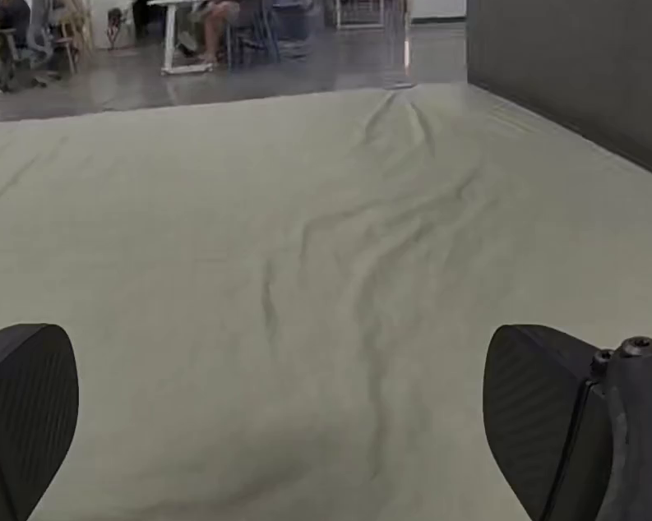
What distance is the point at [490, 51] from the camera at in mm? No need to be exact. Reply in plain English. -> It's 1258 mm away.
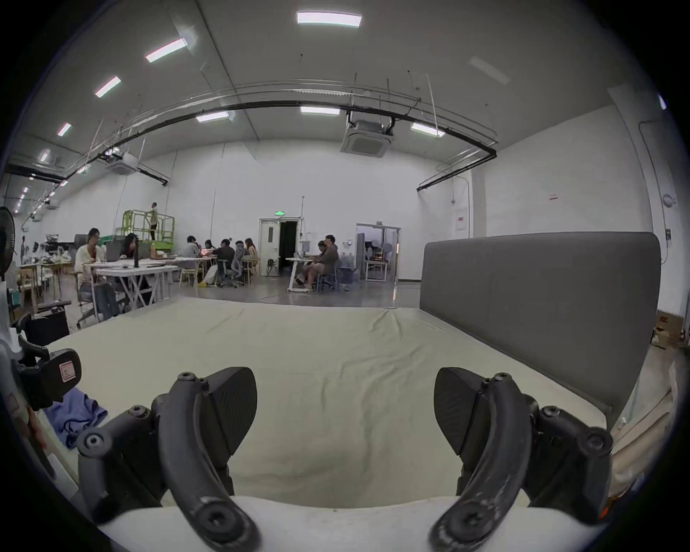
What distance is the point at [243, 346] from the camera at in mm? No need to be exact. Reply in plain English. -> It's 717 mm away.
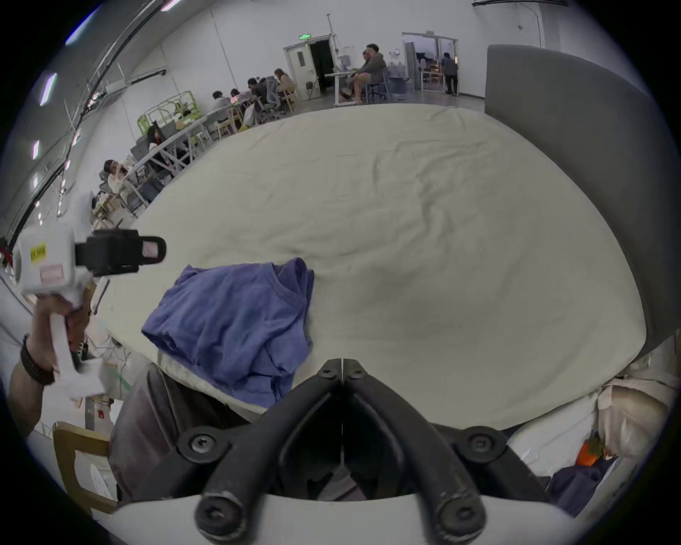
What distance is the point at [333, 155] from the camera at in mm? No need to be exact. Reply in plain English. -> It's 505 mm away.
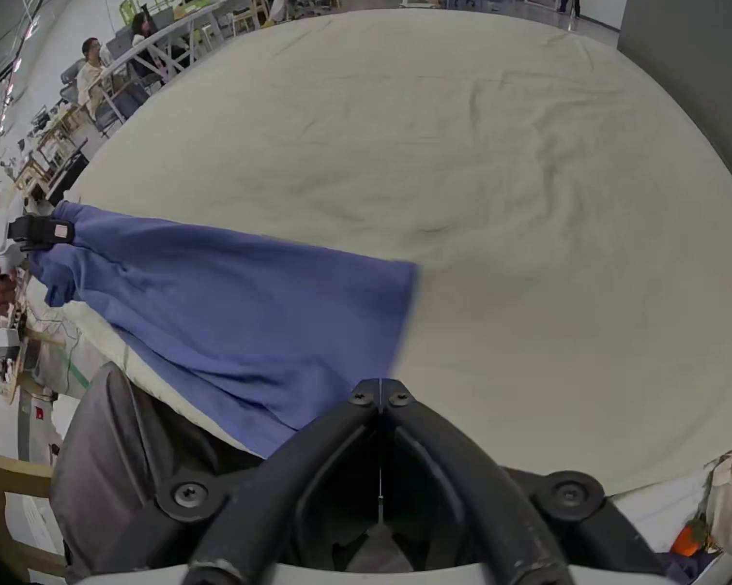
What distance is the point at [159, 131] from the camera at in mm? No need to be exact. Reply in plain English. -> It's 487 mm away.
